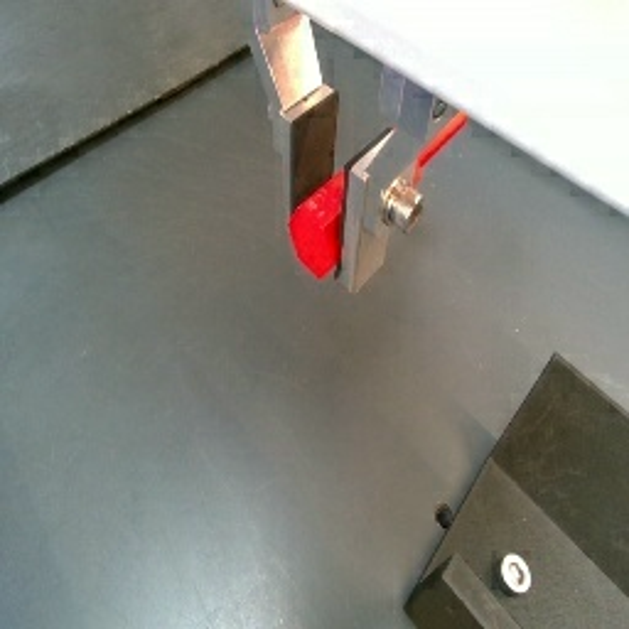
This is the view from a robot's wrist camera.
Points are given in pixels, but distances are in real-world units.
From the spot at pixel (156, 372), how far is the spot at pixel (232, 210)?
They're about 89mm apart.
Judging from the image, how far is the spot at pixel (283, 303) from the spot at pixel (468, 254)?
Best guess: 107mm.
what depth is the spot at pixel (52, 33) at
The spot at pixel (52, 33) sits about 236mm away.
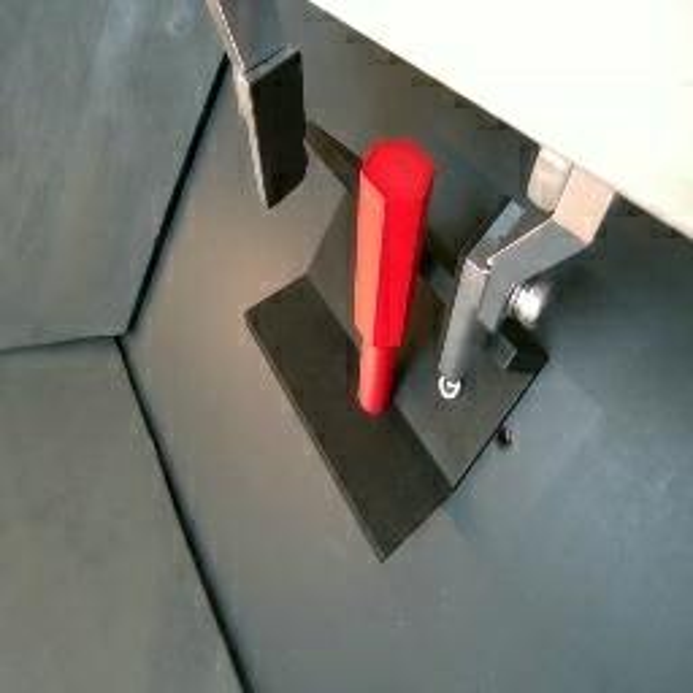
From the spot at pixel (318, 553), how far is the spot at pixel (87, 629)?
They're about 171mm apart.
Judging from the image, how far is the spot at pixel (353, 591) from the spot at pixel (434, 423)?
Best guess: 86mm.
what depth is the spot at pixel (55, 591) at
The spot at pixel (55, 591) sits about 291mm away.
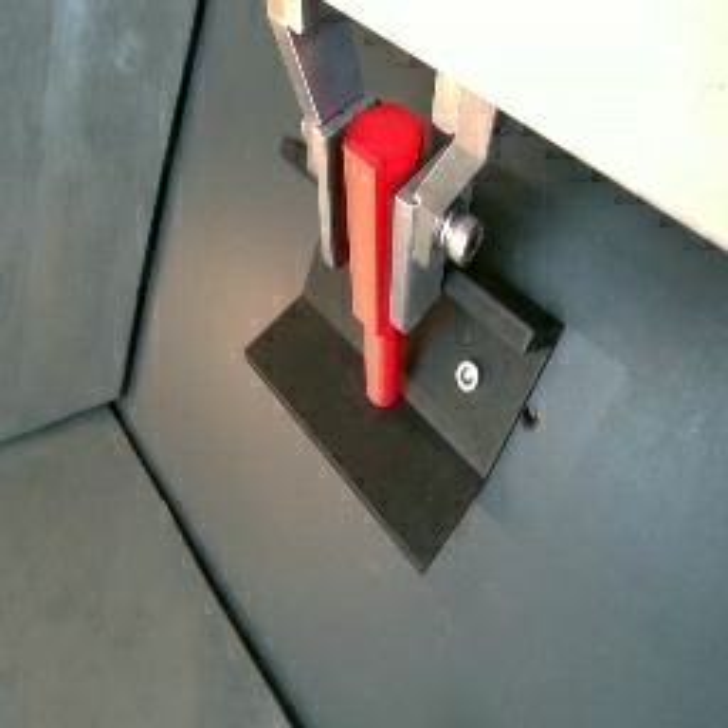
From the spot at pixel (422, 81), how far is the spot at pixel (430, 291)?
They're about 103mm apart.
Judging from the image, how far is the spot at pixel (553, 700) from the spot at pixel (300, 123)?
Best guess: 242mm.
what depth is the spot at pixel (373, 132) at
The spot at pixel (373, 132) sits about 122mm away.
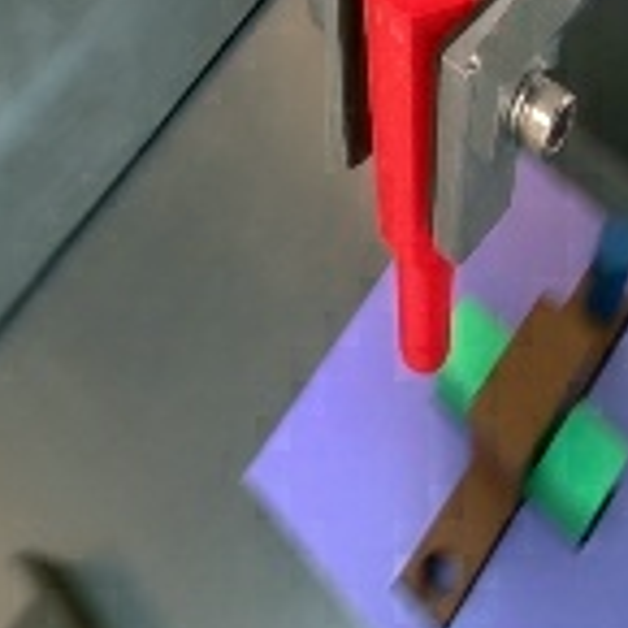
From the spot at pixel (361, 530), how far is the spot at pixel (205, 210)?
They're about 242mm apart.
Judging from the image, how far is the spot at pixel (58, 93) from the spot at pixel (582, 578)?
Best guess: 450mm.
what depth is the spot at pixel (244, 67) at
The spot at pixel (244, 67) sits about 566mm away.
